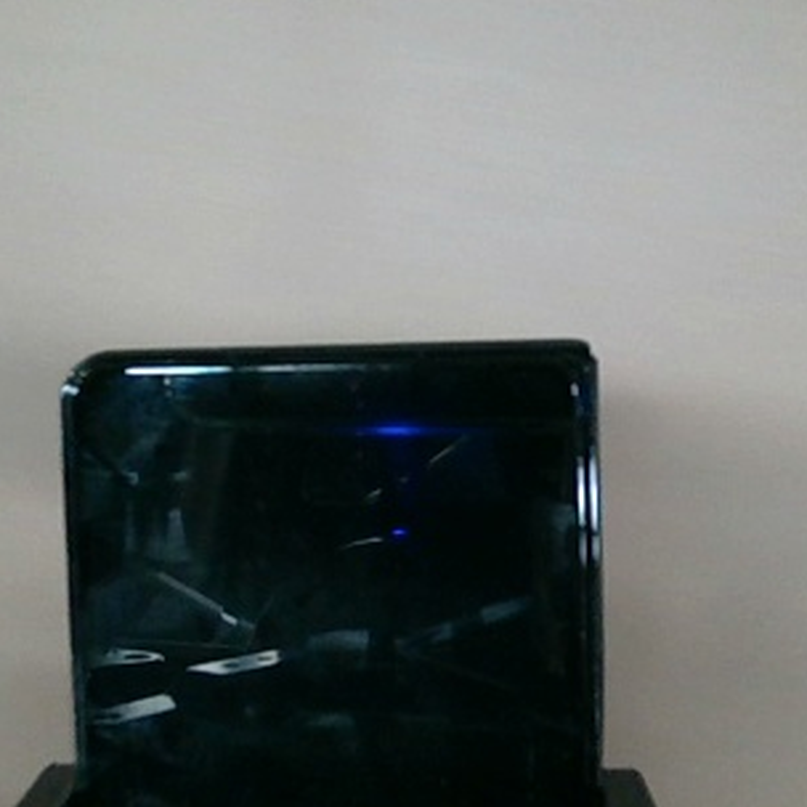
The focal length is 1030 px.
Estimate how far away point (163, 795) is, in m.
0.133
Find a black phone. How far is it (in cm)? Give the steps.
Pixel: (335, 545)
Edge pixels: (76, 703), (598, 690)
Apparent size = √((598 - 76)² + (703 - 690)²) = 522 px
True size ≈ 6.7 cm
Distance from the camera = focal length × true size / apparent size = 1030 × 6.7 / 522 = 13.2 cm
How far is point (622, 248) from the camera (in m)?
0.223
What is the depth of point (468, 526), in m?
0.128
